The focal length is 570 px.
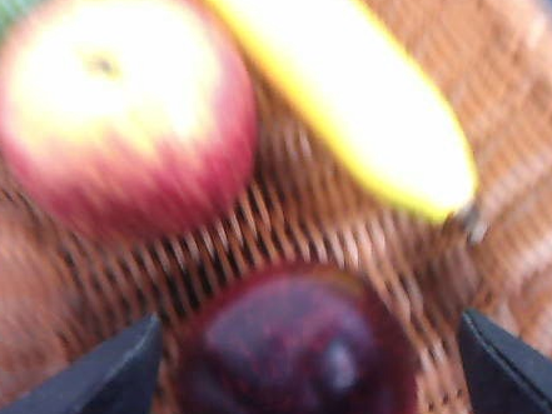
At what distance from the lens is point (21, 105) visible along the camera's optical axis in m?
0.15

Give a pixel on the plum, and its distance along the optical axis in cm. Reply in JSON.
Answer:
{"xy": [301, 378], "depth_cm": 12.7}

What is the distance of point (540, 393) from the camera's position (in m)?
0.09

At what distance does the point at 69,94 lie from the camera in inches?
5.70

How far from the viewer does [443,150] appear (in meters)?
0.16

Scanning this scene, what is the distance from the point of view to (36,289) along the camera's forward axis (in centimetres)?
18.4

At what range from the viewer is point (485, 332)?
10.8 centimetres

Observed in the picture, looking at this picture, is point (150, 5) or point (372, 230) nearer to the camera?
point (150, 5)

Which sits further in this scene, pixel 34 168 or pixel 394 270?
pixel 394 270

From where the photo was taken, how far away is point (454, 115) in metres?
0.18

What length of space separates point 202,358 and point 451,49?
4.82 inches

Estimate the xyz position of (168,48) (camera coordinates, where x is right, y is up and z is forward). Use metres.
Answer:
(-0.028, 0.042, 0.150)

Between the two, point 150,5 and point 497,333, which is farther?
point 150,5

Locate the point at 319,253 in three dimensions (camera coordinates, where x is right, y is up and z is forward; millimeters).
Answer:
(15, -16, 195)

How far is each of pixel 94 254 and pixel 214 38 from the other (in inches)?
3.47

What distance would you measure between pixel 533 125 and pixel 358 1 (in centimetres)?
8.9

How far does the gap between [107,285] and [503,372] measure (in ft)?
0.45

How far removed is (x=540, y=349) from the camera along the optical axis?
17.6cm
